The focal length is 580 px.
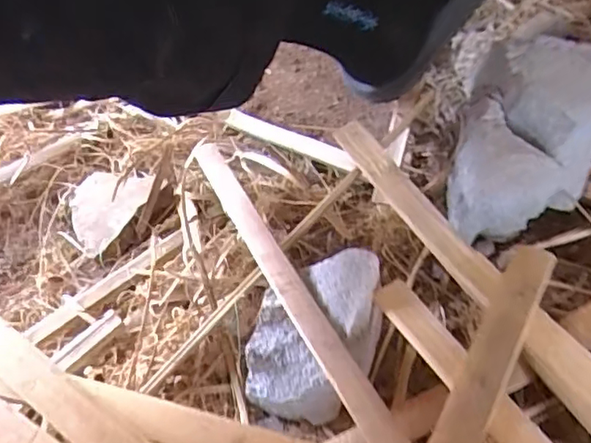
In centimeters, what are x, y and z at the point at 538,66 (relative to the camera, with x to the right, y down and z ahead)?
(20.8, -13.2, 48.8)

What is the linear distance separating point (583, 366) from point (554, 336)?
0.021m

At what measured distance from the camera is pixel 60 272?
1.635 ft

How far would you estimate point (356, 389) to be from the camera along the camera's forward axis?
32.4 centimetres

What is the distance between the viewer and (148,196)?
0.504 meters

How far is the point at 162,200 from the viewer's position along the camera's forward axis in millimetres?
510

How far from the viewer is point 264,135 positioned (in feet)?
1.817

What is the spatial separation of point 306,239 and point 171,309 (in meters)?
0.119

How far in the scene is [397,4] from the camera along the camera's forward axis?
0.464 meters

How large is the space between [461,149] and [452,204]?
5.0 cm

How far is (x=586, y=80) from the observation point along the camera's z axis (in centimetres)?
48.1

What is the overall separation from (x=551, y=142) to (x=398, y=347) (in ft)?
0.675

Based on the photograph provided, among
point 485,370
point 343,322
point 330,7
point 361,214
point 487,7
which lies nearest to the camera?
point 485,370

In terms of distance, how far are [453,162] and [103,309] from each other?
30.9 cm

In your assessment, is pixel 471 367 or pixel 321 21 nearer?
pixel 471 367

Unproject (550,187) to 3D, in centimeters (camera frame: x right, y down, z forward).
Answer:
(19.5, -2.6, 43.9)

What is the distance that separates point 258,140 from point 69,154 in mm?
185

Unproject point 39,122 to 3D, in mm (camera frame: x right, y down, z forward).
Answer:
(-281, -109, 649)

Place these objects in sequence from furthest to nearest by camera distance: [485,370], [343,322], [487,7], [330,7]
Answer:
[487,7], [330,7], [343,322], [485,370]

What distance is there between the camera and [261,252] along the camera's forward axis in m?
0.414

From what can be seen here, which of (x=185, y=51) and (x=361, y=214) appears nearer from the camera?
(x=185, y=51)

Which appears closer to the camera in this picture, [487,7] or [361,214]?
[361,214]

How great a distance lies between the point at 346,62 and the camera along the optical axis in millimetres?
477
